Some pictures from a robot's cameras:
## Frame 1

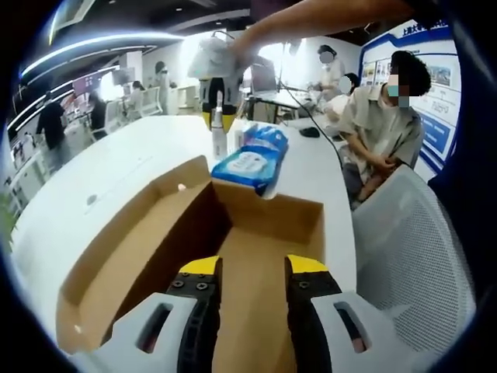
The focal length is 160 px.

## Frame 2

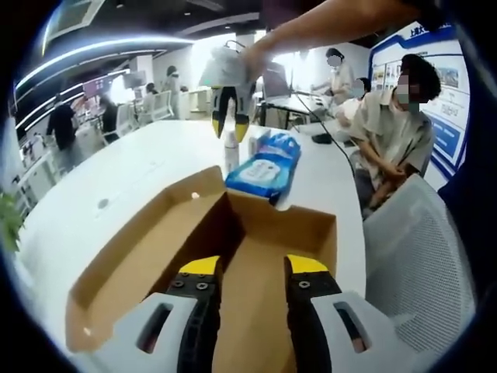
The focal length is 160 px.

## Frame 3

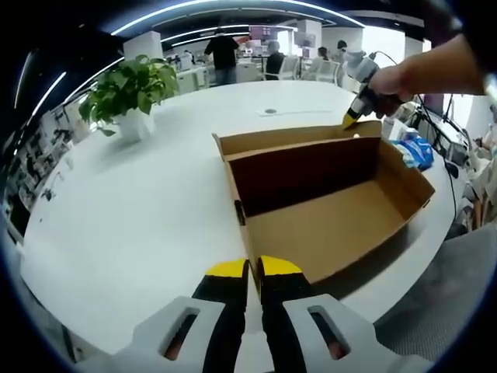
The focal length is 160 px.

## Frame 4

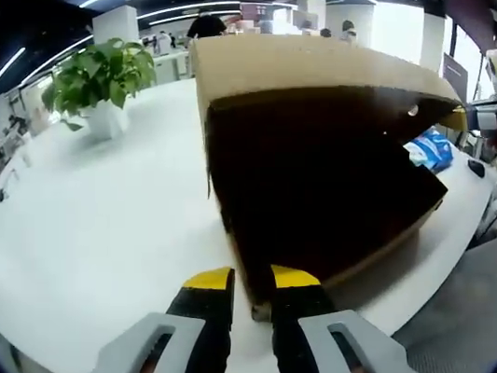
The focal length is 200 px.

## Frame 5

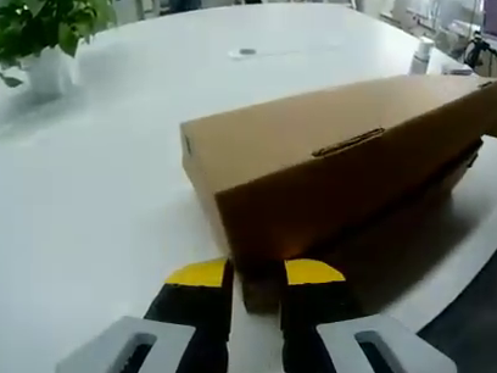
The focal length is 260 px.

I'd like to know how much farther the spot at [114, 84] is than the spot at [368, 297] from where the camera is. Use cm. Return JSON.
{"value_cm": 26.7}
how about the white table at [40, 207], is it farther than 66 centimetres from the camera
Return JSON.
{"value": false}
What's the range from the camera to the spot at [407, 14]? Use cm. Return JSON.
{"value_cm": 307.4}
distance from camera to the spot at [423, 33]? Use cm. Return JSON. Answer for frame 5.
{"value_cm": 298.9}
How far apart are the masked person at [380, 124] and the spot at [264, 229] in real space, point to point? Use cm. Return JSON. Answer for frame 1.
{"value_cm": 83.5}
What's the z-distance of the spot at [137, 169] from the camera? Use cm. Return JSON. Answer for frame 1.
{"value_cm": 38.6}
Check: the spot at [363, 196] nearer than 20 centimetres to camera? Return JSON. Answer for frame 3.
{"value": false}
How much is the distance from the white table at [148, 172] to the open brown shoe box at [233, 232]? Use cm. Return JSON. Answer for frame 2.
{"value_cm": 35.8}
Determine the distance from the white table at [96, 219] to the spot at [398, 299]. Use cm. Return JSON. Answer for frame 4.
{"value_cm": 47.5}
